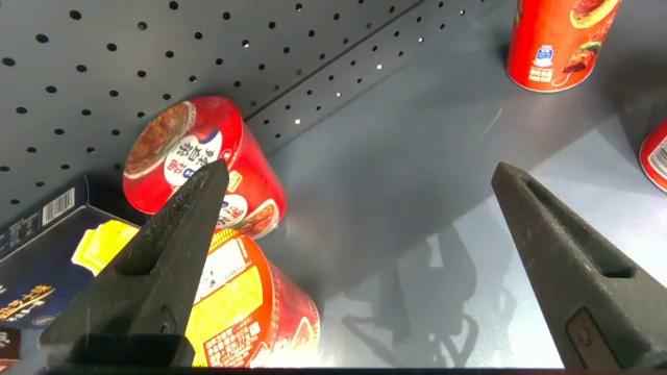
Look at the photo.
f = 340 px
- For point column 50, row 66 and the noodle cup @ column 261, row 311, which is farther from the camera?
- I'd go with point column 50, row 66.
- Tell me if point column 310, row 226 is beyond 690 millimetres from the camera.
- No.
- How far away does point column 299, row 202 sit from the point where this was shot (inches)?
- Around 12.5 inches.
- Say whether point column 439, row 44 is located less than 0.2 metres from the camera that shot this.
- No.
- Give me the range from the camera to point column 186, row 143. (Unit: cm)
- 24.6 centimetres, roughly.
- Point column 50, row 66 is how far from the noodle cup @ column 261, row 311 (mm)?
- Around 205 millimetres.
